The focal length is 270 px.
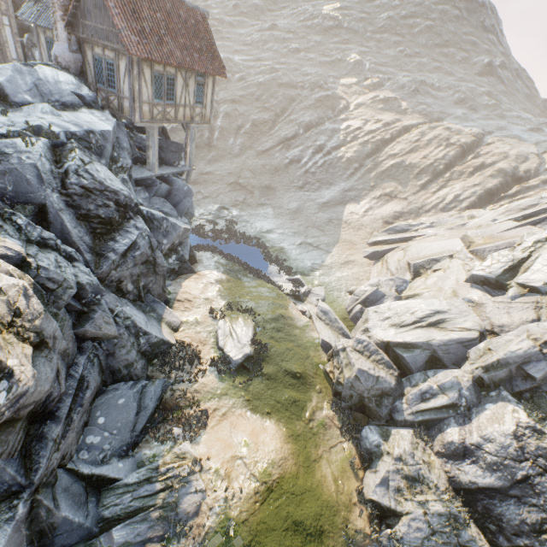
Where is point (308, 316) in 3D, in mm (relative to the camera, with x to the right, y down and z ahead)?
(2511, 3055, 19359)

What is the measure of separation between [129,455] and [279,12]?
104416 mm

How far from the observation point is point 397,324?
52.0ft

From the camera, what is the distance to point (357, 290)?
21.8 meters

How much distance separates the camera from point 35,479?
18.9 feet

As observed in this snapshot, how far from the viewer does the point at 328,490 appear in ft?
33.0

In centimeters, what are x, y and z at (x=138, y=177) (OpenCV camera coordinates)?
(-823, -584, 1662)

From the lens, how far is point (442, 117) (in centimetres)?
4744

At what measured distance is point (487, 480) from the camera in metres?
9.70

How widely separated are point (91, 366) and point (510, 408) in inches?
597

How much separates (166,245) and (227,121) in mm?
32691

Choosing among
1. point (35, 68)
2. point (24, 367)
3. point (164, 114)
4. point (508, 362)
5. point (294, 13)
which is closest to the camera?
point (24, 367)

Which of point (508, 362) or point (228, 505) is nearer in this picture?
point (228, 505)

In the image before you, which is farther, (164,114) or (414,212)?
(414,212)

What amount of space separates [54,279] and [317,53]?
249 feet

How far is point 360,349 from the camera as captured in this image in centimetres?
1441

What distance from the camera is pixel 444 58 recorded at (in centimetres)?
6975

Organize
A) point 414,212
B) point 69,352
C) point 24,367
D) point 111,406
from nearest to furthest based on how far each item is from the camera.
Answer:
point 24,367 < point 69,352 < point 111,406 < point 414,212

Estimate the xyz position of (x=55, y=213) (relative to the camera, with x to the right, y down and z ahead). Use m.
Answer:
(-6.90, -1.90, 8.64)

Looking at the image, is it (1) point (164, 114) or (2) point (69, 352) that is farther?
(1) point (164, 114)

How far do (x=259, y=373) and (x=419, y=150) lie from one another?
39.0 meters

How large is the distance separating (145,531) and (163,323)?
753cm

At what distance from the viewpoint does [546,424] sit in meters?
9.71
